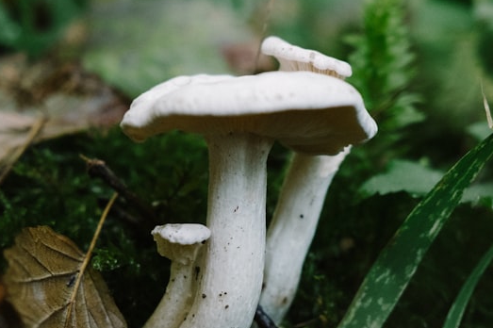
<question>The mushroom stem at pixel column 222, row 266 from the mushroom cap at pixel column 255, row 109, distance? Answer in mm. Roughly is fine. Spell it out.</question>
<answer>Forty-two millimetres</answer>
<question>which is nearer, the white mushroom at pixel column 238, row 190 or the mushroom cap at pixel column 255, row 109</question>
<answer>The mushroom cap</answer>
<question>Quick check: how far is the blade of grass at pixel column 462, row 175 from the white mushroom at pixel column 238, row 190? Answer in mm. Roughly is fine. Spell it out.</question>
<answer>Forty-eight millimetres</answer>
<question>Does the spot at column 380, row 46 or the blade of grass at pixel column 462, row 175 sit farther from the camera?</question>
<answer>The spot at column 380, row 46</answer>
